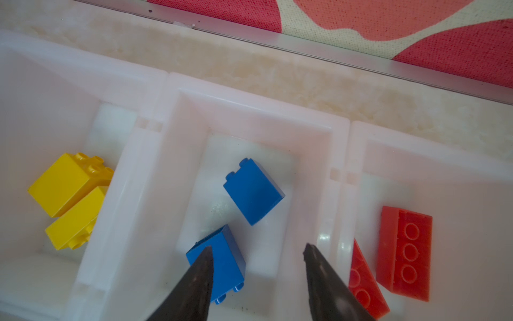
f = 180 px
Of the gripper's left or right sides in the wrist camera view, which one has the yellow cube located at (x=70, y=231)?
left
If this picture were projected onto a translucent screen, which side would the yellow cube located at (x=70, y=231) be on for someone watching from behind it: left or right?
right
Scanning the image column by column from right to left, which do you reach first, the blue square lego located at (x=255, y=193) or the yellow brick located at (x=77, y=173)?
the blue square lego
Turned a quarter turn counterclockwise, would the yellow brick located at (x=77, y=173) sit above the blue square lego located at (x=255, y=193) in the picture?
no
